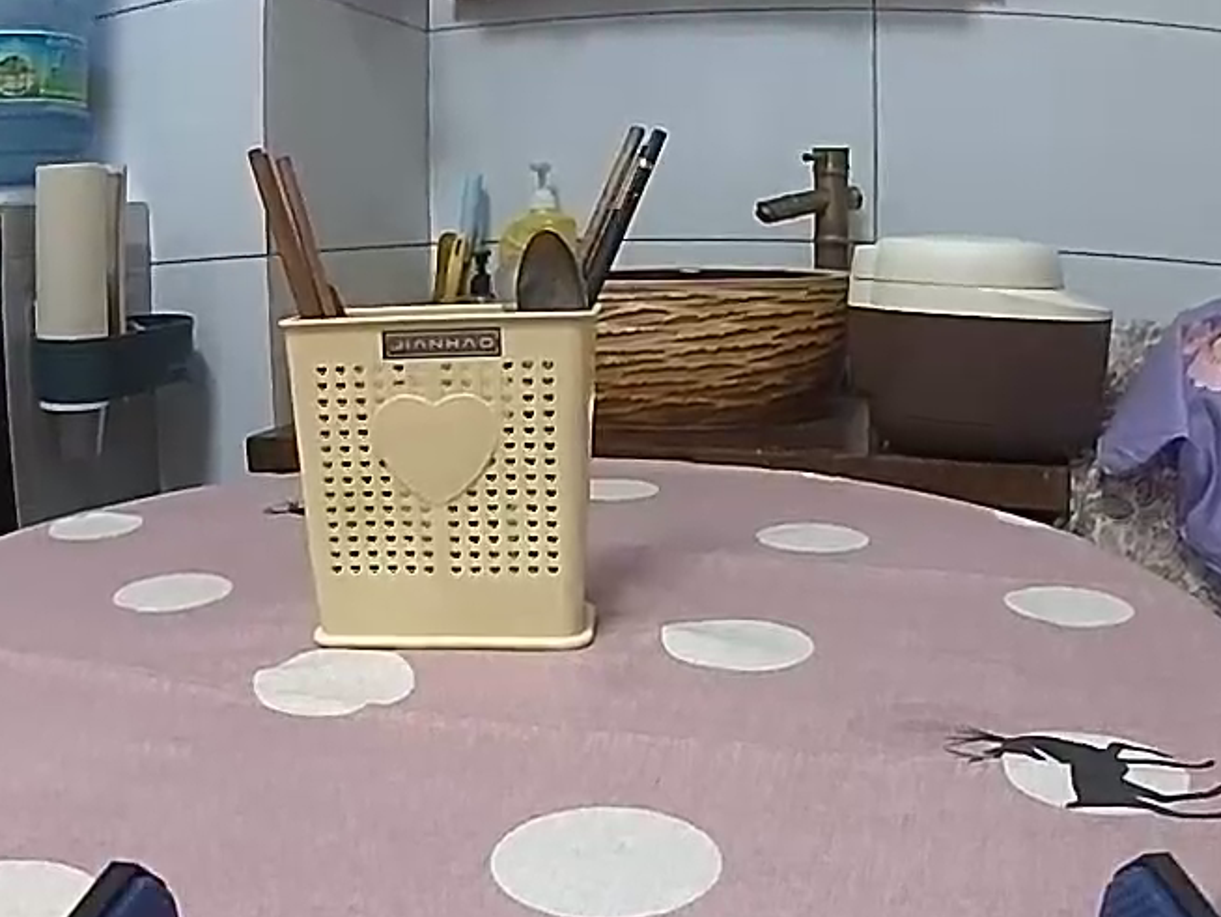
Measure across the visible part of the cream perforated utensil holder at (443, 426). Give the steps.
Actual span ≈ 13.2 cm
Edges: (303, 476), (589, 476)
Span in the image = 589 − 303 = 286 px
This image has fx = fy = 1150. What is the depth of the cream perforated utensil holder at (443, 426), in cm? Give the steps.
Distance = focal length × actual span / span in the image = 1150 × 13.2 / 286 = 53.1 cm
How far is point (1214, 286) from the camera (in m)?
1.278
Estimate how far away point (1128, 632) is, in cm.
54.3
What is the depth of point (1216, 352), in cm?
89.8
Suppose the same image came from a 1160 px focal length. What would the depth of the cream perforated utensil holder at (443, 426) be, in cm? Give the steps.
Distance = focal length × actual span / span in the image = 1160 × 13.2 / 286 = 53.5 cm
